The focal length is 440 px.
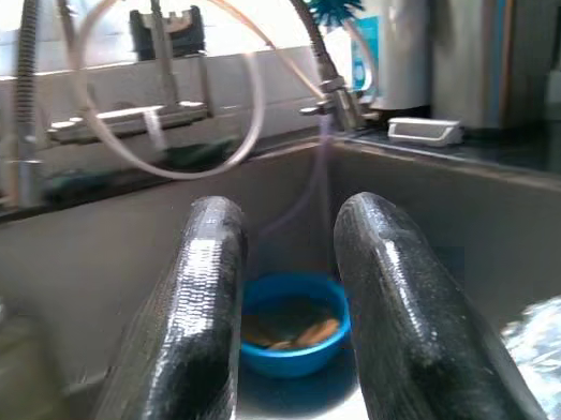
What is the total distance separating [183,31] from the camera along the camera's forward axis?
1.712 feet

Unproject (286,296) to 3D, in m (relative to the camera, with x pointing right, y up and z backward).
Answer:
(0.008, -0.115, -0.583)

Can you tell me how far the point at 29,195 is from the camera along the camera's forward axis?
11.53 inches

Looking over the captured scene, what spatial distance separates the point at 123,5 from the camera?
0.49 m

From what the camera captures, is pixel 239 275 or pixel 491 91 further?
pixel 491 91

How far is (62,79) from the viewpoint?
44.9 centimetres

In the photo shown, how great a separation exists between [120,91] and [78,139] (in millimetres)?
87

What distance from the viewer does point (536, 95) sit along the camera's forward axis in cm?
48.8

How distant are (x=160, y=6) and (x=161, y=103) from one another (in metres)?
0.10

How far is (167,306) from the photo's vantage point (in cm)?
6.1

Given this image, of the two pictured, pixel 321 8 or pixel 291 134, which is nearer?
pixel 321 8

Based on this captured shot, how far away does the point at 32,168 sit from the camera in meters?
0.29

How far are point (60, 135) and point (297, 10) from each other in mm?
273

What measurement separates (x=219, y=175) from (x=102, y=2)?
0.737 ft

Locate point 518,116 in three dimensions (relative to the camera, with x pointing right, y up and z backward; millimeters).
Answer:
(265, 105, -486)

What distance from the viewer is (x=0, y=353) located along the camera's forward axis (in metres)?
0.39

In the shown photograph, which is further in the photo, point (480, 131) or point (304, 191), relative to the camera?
point (304, 191)

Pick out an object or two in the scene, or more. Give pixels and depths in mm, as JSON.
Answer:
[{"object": "blue bowl", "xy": [291, 327], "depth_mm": 539}]
